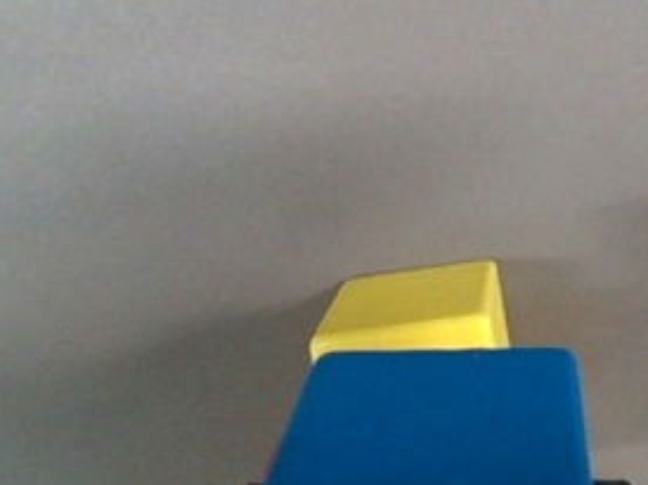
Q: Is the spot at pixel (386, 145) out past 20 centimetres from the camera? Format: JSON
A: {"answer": true}
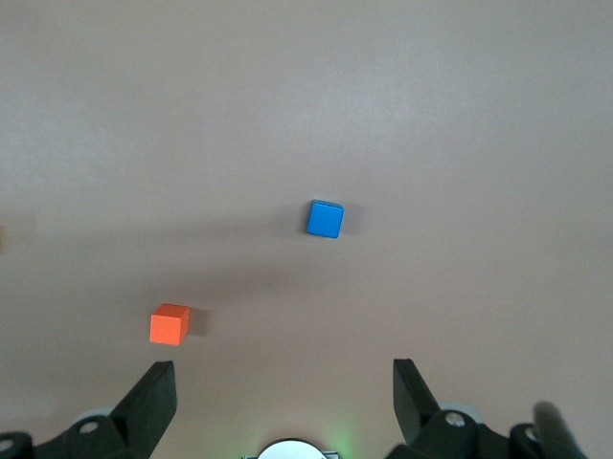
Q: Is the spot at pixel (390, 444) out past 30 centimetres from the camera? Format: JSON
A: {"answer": true}
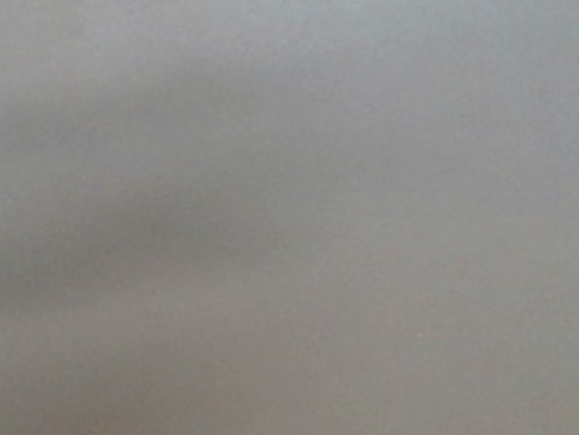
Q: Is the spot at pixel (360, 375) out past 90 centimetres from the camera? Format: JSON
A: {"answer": false}
